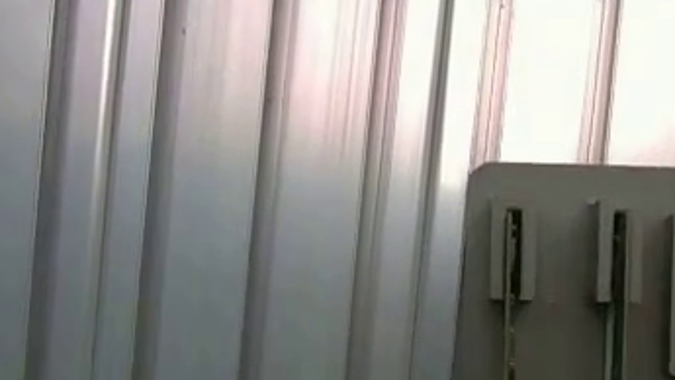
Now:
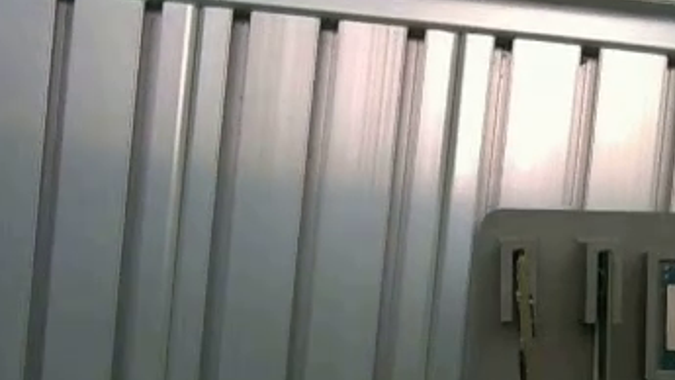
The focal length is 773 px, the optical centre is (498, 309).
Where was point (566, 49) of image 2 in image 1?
out of view
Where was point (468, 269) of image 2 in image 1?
[460, 241]
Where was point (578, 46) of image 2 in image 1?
out of view
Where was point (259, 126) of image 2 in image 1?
[205, 65]
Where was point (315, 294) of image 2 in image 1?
[274, 271]
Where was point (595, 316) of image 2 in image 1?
[609, 293]
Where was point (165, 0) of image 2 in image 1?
out of view
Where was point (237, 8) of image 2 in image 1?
out of view
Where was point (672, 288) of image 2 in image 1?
out of view
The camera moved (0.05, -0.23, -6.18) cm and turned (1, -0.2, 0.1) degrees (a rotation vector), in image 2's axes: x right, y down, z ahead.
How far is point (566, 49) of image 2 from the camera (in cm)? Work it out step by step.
In image 1: out of view, so can't triangulate
Depth by eye ≈ 35.1 cm
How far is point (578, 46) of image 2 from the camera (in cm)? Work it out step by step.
In image 1: out of view, so can't triangulate
Depth by eye ≈ 35.2 cm
